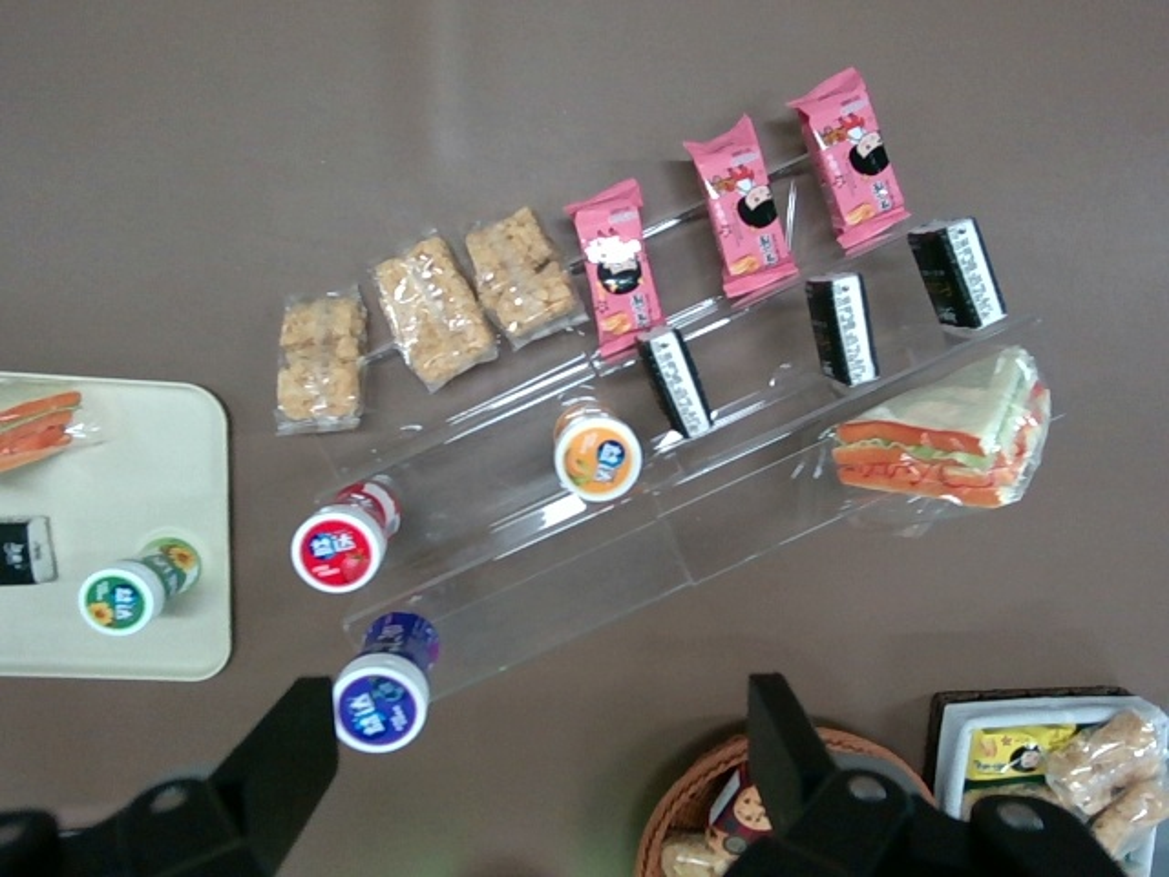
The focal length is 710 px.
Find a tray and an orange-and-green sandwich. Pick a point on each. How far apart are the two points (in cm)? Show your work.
Tray: at (128, 488), depth: about 59.5 cm
Orange-and-green sandwich: at (959, 439), depth: about 38.4 cm
Gap in the image plane: about 59.9 cm
Depth gap = 59.5 - 38.4 = 21.1 cm
Total distance = sqrt(gap in the image plane^2 + depth gap^2) = sqrt(59.9^2 + 21.1^2) = 63.5 cm
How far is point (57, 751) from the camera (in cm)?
63.3
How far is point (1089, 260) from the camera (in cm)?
61.8
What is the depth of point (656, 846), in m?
0.645
